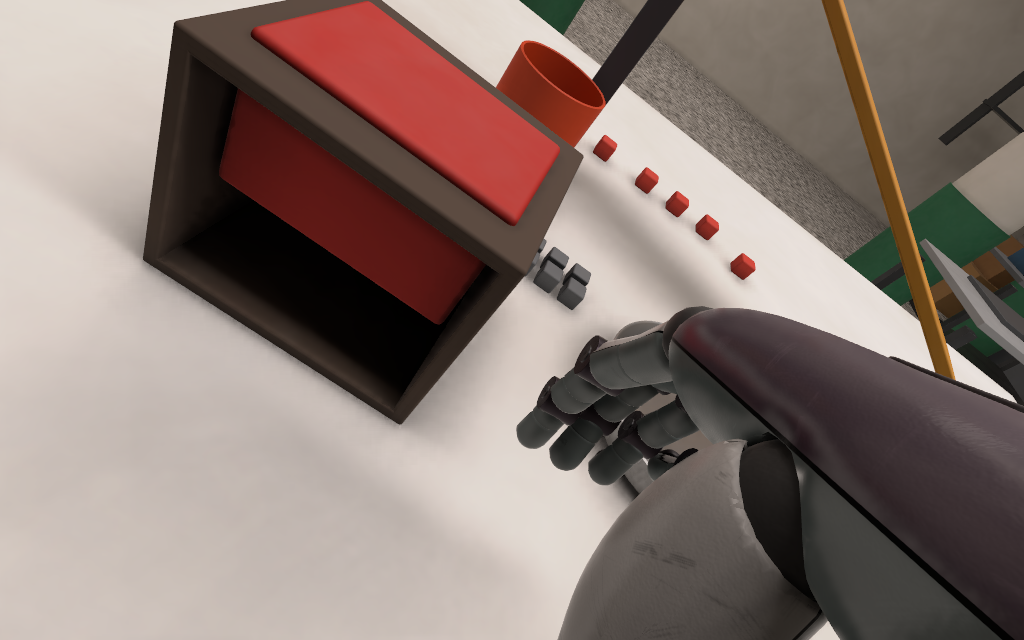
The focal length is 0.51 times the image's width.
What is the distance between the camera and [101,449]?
0.804 ft

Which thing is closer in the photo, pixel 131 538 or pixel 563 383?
pixel 563 383

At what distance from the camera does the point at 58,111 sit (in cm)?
34.3

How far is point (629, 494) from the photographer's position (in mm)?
407

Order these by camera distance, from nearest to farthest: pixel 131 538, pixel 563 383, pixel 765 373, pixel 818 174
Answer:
pixel 765 373, pixel 563 383, pixel 131 538, pixel 818 174

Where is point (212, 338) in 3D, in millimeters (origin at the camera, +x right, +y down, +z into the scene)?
(-172, 11, 306)

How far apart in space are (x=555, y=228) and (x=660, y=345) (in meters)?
0.47

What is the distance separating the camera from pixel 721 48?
265.66 inches

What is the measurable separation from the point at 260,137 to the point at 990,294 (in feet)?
10.43

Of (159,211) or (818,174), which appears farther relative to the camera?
(818,174)

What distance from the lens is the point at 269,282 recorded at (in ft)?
1.11

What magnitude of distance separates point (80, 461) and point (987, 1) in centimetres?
852.6

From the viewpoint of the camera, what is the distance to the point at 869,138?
1.480 ft

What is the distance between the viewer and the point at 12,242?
0.917 ft

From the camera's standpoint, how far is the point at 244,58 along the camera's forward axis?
228 millimetres

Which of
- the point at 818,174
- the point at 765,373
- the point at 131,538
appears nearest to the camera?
the point at 765,373

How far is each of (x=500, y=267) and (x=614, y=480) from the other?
0.10 metres

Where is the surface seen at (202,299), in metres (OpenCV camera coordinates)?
(-0.184, -0.012, 0.317)

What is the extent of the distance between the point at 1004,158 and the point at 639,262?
3.68 m

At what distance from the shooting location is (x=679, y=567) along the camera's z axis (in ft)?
0.25

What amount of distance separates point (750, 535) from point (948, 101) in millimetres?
8648

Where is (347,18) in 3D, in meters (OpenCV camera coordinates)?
(-0.090, -0.164, 0.290)

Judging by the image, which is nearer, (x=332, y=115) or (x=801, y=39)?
(x=332, y=115)
